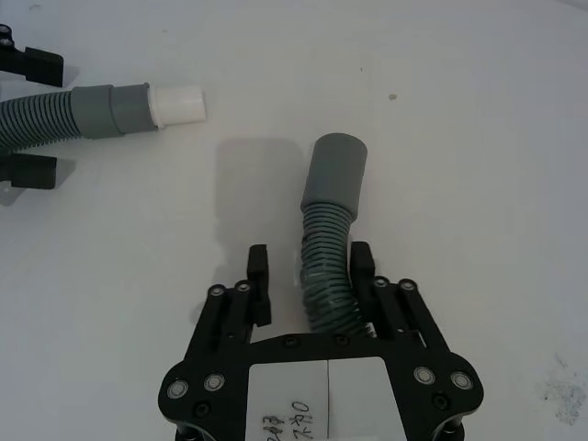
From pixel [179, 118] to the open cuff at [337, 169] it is 0.086 meters.
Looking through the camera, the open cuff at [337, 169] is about 0.151 meters away.
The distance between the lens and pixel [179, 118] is 0.180 meters.
